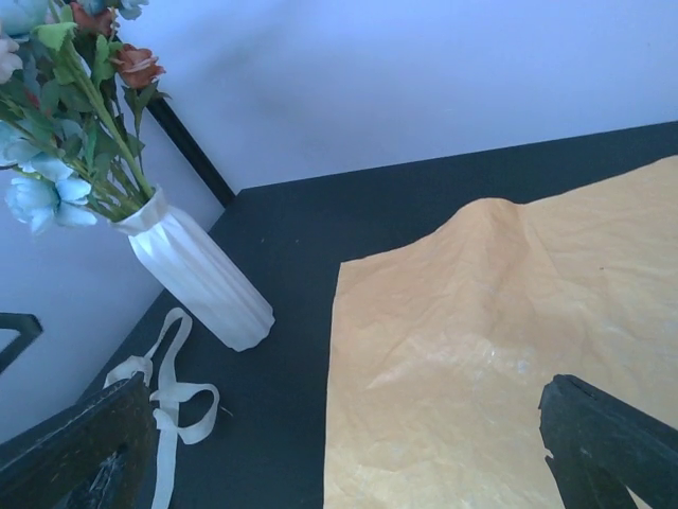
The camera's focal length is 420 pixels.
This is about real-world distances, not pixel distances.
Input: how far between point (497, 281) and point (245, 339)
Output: about 33.0 cm
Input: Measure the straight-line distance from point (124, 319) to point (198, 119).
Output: about 42.8 cm
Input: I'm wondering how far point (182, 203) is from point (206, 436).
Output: about 56.7 cm
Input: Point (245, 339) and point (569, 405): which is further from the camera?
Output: point (245, 339)
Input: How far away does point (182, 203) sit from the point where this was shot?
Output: about 91.4 cm
